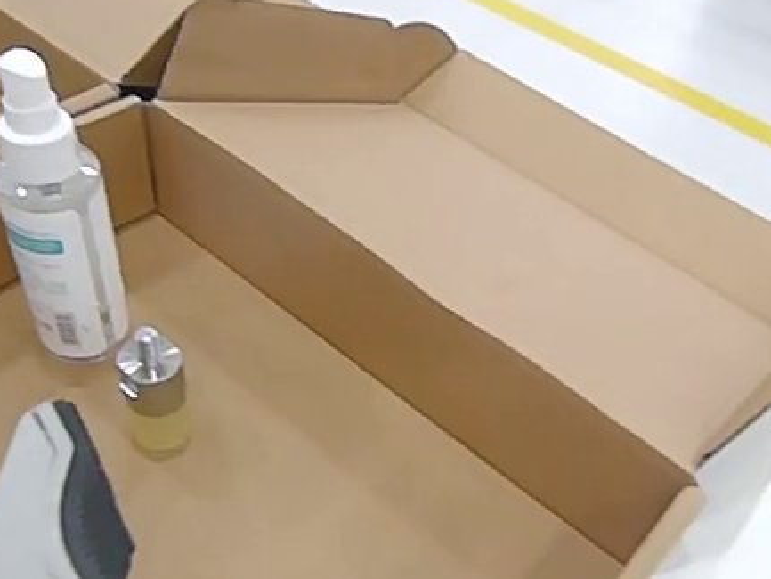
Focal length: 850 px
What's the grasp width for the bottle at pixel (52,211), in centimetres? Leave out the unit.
4.0
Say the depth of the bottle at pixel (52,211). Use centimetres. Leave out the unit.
32.6
